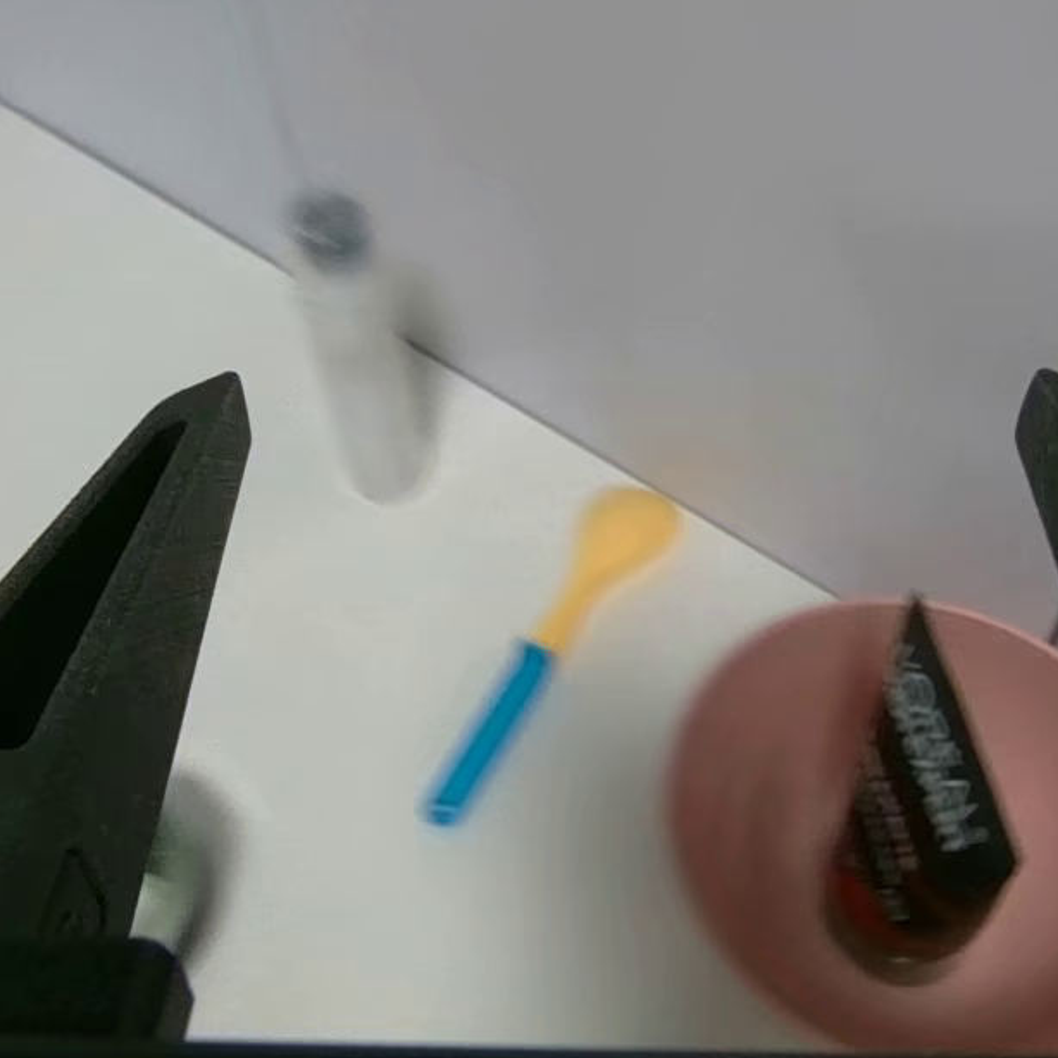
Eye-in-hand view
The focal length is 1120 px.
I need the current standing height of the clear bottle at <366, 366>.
0.153m.
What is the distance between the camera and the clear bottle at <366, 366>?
0.471m.
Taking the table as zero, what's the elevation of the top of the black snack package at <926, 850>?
0.127m.
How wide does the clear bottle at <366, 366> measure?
0.037m.
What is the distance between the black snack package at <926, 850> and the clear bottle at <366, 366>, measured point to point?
0.285m.
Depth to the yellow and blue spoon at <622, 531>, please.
0.508m.
